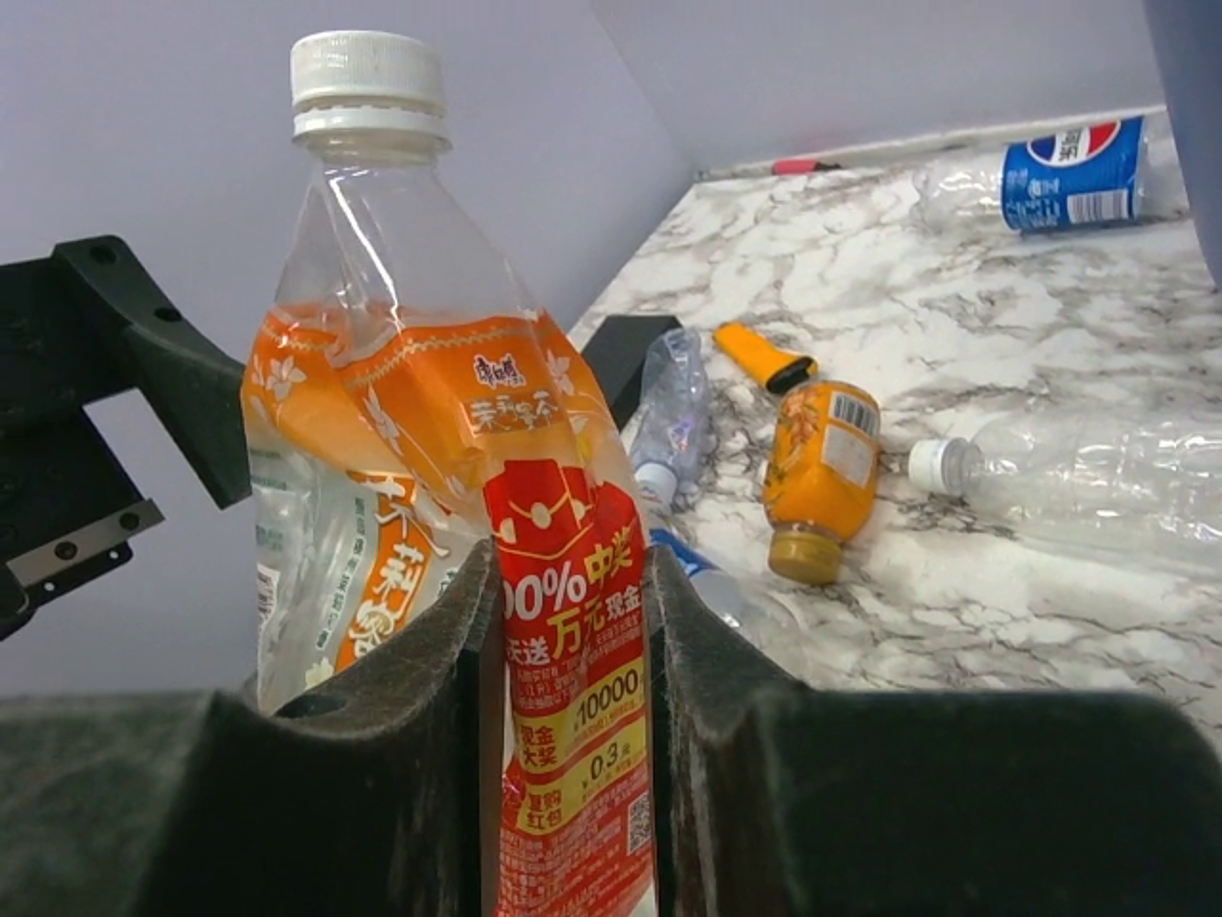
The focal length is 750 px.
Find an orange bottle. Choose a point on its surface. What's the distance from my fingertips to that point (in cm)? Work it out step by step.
Where the fingertips would meet: at (587, 562), depth ≈ 14.9 cm
Orange bottle: at (821, 482), depth ≈ 42.7 cm
Ahead = object depth − fingertip depth = 42.7 − 14.9 = 27.8 cm
Right of the fingertips ≈ 12.3 cm
Down from the fingertips ≈ -0.9 cm
Total distance = √(ahead² + right² + down²) = √(27.8² + 12.3² + (-0.9)²) = 30.4 cm
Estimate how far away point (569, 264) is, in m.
0.877
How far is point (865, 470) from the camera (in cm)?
44.4
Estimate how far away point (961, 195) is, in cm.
54.1
